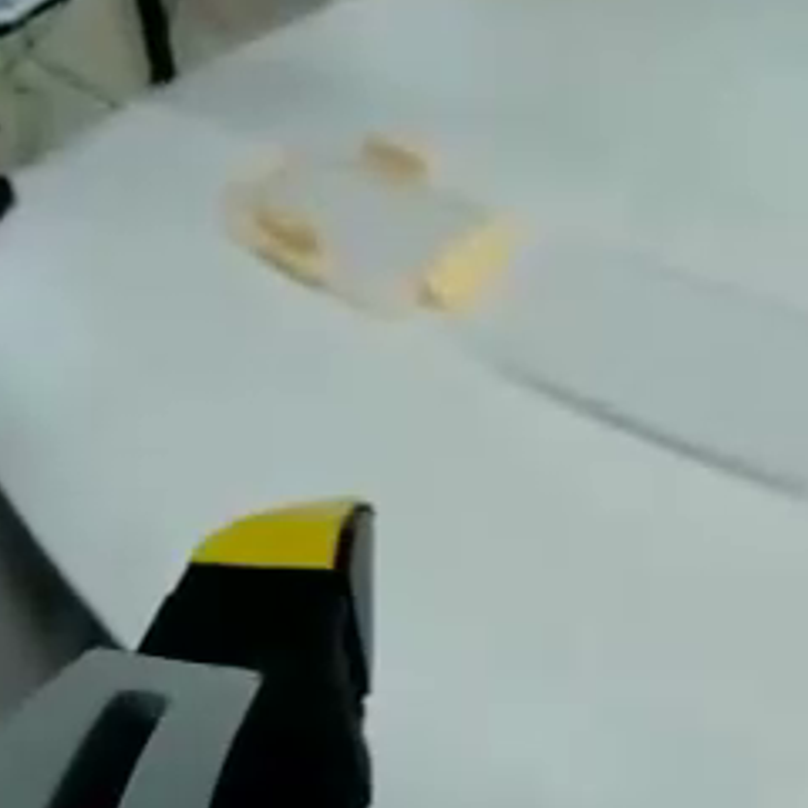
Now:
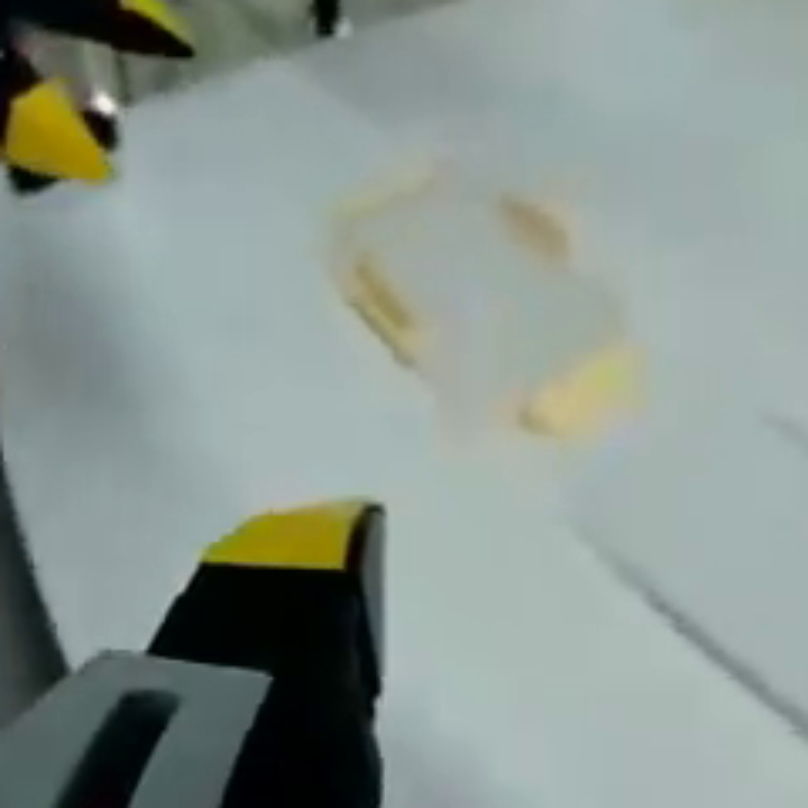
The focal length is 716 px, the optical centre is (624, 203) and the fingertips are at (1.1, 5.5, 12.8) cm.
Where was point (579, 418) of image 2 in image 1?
[469, 289]
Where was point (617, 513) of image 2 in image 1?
[525, 349]
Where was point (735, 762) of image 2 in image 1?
[693, 510]
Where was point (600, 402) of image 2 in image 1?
[485, 274]
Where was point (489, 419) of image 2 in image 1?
[394, 308]
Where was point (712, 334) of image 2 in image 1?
[566, 213]
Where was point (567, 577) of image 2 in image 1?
[493, 402]
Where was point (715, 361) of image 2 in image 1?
[574, 230]
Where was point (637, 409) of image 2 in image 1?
[516, 273]
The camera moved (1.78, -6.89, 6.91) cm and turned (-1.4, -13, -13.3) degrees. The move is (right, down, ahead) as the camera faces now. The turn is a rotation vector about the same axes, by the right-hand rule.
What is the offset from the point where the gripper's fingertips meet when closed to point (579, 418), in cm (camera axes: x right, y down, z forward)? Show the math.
Same point in image 1: (469, 289)
Lens distortion: small
Corrected for the turn = (469, 289) rotated by (1.4, 13, 13.3) degrees = (619, 251)
Parallax in y = 251 - 418 = -167 px
Pixels from centre = 251 - 203 = 48 px
Depth = (focal length × move down - pixels from centre × move ahead) / parallax = (716 × (-6.89) - 48 × 6.91) / (-167) = (-4933.24 - 331.68) / (-167) = -5264.92 / (-167) = 31.5 cm
Right of the camera ≈ -2.0 cm
Down from the camera ≈ 9.8 cm
Offset = (right, down, depth) - fingertips = (-2.0, 9.8, 31.5) - (1.1, 5.5, 12.8) = (-3.1, 4.3, 18.7) cm
Between the fingers? no
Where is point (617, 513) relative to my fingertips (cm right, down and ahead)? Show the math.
Same point in image 1: (525, 349)
Lens distortion: too large to triangulate
Estimated depth ≈ 27.4 cm
Right of the camera ≈ -0.3 cm
Down from the camera ≈ 12.7 cm
Offset = (right, down, depth) - fingertips = (-0.3, 12.7, 27.4) - (1.1, 5.5, 12.8) = (-1.4, 7.2, 14.6) cm
Between the fingers? no
